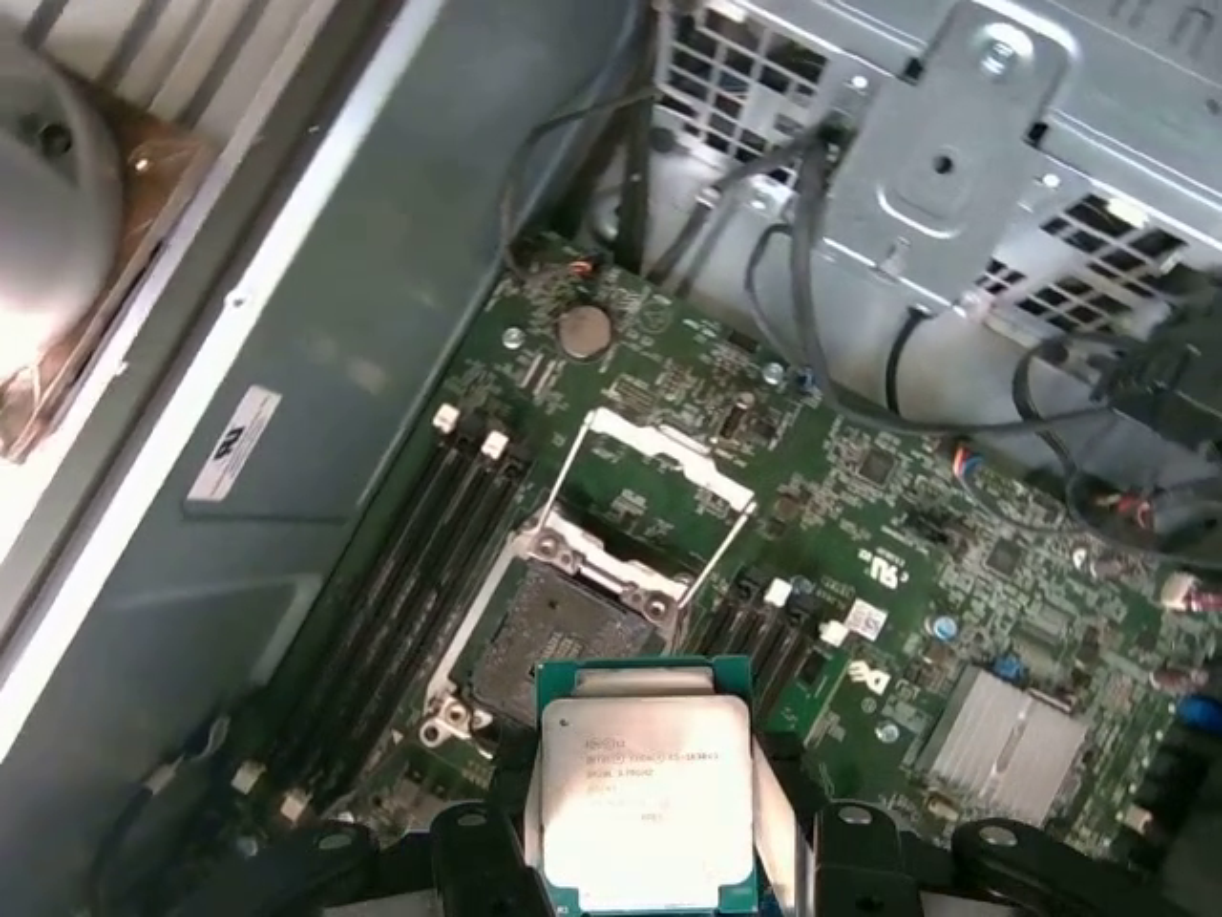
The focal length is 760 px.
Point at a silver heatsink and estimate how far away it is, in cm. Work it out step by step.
Position in the image: (1003, 746)
Edge pixels: (941, 719), (1062, 781)
Span in pixels = √((1062 - 941)² + (781 - 719)²) = 136 px
Physical span ≈ 4.7 cm
Distance = focal length · physical span / span in pixels = 760 · 4.7 / 136 = 26.3 cm
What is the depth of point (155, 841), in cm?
25.6
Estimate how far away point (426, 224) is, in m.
0.22
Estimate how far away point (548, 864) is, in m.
0.15
